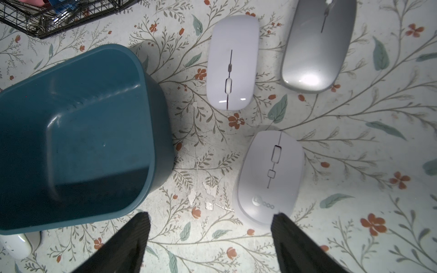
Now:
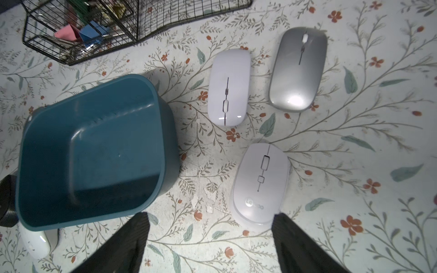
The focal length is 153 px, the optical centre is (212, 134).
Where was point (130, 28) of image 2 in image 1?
out of view
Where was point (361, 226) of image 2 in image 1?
[384, 226]
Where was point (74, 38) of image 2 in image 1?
[41, 3]
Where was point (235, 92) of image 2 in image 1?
[240, 69]
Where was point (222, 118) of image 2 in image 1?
[223, 101]
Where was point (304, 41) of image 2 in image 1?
[328, 3]
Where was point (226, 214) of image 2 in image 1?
[228, 211]
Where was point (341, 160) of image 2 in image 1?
[365, 150]
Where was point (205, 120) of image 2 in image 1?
[204, 103]
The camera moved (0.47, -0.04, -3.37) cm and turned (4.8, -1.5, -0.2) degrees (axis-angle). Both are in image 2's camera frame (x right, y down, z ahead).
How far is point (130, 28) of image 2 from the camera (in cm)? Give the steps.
Match in image 1: out of view, so can't triangulate
Estimated depth ~ 30.9 cm
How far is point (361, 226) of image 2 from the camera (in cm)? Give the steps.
Match in image 1: (384, 226)
Lens distortion: small, but non-square pixels can throw off triangulation
Estimated depth ~ 17.0 cm
